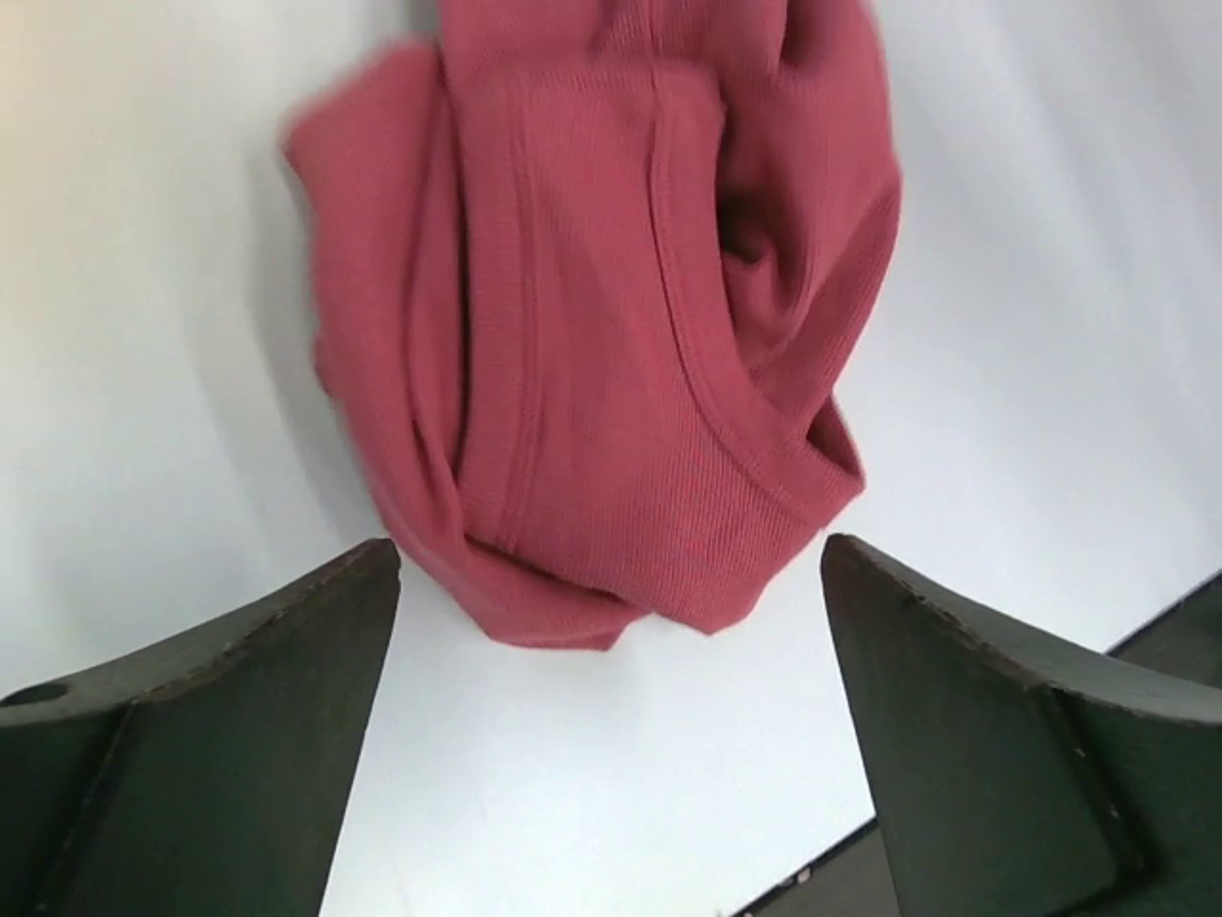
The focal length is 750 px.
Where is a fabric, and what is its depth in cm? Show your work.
Location: (604, 218)
Edge pixels: (319, 323), (862, 323)
Span in pixels = 862 - 319 = 543 px
Real span ≈ 15.6 cm
Distance from the camera = focal length * real span / span in pixels = 750 * 15.6 / 543 = 21.5 cm
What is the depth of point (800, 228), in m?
0.201
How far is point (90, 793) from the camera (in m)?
0.063
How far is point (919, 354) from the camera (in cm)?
30.7
